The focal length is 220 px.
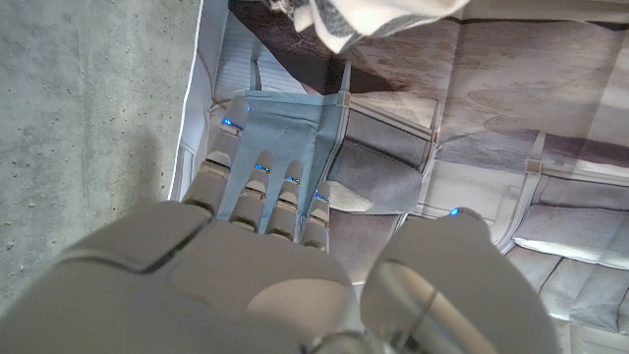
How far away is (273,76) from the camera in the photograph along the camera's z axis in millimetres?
472

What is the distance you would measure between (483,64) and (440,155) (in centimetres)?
16.6

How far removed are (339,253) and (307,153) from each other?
21.4 centimetres

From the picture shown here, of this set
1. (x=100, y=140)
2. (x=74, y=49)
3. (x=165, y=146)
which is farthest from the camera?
(x=165, y=146)

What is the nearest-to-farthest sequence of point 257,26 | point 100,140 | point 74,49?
point 74,49 → point 100,140 → point 257,26

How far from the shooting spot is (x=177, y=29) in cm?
53.1

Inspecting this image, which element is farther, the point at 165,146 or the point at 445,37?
the point at 165,146

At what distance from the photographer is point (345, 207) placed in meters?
0.46

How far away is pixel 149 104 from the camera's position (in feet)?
1.59

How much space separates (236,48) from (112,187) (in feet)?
1.18

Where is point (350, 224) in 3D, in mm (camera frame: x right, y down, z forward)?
(85, 82, 460)

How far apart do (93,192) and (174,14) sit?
408 mm

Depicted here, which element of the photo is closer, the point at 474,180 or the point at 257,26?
the point at 474,180

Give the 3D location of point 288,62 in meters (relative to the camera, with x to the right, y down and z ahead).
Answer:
(-0.046, -0.234, 0.460)

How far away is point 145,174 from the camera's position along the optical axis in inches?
19.80

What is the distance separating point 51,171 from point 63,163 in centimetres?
1.8

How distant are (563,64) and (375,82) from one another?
309 mm

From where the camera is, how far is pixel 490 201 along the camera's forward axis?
0.41 meters

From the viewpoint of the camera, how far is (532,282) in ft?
1.71

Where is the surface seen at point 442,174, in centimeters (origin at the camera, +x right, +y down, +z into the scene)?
(25.0, -1.4, 41.1)

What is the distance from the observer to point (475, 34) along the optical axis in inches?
15.53

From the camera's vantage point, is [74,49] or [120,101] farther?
[120,101]

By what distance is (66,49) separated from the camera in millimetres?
322
